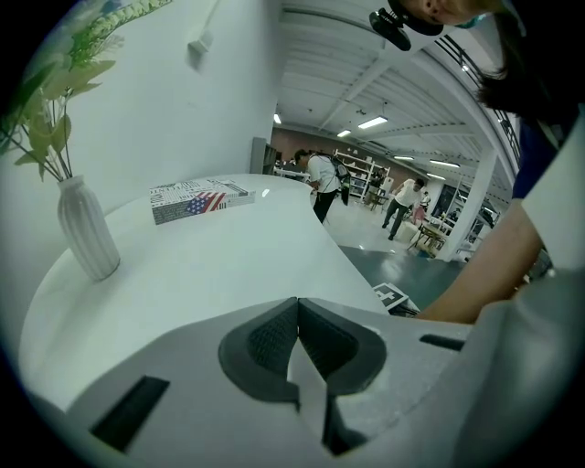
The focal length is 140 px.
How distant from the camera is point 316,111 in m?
3.176

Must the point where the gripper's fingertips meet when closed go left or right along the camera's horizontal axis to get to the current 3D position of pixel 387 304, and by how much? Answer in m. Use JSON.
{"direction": "right", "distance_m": 0.146}

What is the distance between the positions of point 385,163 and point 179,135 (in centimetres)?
617.9

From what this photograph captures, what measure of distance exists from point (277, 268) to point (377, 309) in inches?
5.83

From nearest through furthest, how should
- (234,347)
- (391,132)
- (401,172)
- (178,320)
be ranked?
(234,347)
(178,320)
(391,132)
(401,172)

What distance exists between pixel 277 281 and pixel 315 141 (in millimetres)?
5682

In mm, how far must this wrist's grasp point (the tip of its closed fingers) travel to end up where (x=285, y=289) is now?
57

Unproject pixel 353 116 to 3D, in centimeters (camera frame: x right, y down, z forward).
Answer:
(160.3, -315.5, 293.7)

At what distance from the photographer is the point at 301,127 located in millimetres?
4434

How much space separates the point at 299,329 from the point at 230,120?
104.0 centimetres

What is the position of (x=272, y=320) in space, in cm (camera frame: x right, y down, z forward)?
(-1.3, 5.2, 7.3)

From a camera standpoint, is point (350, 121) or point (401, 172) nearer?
point (350, 121)

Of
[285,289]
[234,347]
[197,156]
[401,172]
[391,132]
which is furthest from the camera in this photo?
[401,172]

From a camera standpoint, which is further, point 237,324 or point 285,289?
point 285,289

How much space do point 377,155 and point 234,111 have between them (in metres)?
5.684

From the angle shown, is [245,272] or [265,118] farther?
[265,118]

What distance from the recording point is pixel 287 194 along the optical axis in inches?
21.23

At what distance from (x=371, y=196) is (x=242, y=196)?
17.090 ft

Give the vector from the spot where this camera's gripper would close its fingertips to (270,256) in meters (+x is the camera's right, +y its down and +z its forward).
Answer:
(-0.045, -0.016, 0.098)

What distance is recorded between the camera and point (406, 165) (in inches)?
168.86

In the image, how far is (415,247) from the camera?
2707mm

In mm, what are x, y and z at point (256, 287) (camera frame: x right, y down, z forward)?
(-45, 65, 154)

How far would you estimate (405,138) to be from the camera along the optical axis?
117.43 inches

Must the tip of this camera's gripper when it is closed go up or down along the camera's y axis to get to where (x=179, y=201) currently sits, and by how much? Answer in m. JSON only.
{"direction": "up", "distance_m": 0.115}

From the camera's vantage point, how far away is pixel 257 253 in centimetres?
20.6

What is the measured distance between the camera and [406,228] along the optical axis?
3.193 metres

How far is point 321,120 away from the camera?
3745mm
